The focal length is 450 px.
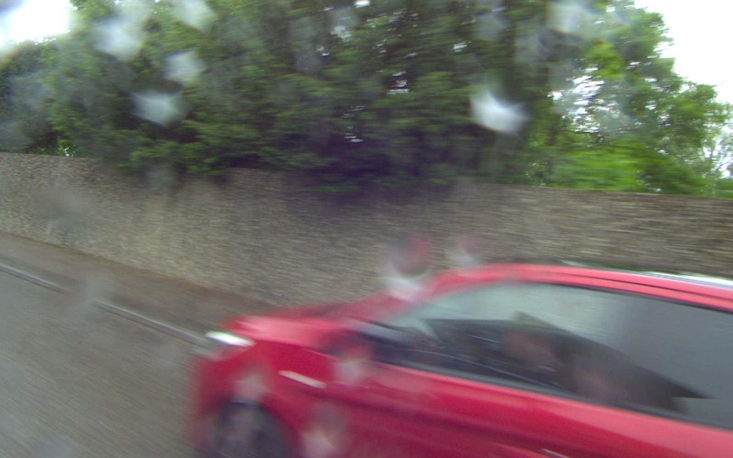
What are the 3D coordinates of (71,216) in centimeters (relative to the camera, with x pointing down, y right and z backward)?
(-28, -718, -1093)

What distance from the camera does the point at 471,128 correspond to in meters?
5.97

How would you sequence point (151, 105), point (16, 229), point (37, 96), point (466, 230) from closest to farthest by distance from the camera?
point (466, 230)
point (151, 105)
point (16, 229)
point (37, 96)

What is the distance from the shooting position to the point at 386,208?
6.68 meters

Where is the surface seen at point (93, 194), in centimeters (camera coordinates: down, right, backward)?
(-78, -647, -1065)

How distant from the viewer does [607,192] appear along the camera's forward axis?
19.8 feet

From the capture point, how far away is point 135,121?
8.90 metres

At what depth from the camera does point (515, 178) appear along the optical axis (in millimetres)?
6258

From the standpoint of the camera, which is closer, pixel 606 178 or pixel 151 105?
pixel 606 178

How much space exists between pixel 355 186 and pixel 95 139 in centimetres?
556

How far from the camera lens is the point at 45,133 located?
14.7 meters

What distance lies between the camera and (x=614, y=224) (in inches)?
205

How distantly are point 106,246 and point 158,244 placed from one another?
1791 millimetres

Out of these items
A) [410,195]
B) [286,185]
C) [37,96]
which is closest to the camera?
[410,195]

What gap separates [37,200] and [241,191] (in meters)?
7.49

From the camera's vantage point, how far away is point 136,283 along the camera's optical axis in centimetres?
763

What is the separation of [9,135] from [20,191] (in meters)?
2.66

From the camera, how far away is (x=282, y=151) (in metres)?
6.04

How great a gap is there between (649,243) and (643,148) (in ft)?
26.5

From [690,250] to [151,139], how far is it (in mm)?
9108

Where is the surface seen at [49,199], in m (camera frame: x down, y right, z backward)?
(-0.73, -8.23, -11.64)

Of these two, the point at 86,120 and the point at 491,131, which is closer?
the point at 491,131

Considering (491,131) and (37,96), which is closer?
(491,131)
